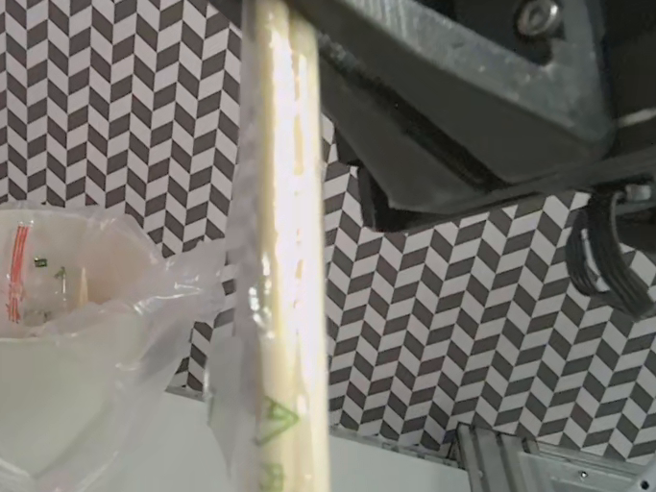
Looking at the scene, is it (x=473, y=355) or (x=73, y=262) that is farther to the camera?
(x=473, y=355)

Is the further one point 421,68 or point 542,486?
point 542,486

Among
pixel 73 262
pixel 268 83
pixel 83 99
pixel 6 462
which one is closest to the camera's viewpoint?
pixel 268 83

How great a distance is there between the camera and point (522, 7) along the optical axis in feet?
0.448

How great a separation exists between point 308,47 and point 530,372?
70.2cm

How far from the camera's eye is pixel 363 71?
0.411 ft

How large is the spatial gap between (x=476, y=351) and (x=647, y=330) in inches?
6.35

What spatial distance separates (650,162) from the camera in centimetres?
14.1

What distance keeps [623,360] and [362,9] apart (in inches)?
28.32

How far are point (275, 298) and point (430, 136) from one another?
5.9cm

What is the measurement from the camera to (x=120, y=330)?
384 millimetres

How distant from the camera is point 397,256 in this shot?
709 millimetres

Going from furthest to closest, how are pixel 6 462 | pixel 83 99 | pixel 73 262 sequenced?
pixel 83 99 > pixel 73 262 > pixel 6 462

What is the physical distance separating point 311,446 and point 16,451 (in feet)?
1.136

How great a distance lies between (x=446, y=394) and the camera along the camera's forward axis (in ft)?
2.531

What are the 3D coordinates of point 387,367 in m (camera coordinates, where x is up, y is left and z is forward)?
(-0.128, -0.059, 0.760)

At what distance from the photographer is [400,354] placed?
75.2 centimetres

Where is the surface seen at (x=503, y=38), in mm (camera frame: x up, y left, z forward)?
(38, -33, 138)

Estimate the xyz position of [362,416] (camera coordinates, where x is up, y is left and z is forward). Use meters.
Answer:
(-0.187, -0.032, 0.785)

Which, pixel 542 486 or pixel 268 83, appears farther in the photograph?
pixel 542 486

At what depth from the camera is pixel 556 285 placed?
721 millimetres

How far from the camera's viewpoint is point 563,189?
15.1 cm

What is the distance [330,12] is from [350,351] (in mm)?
662
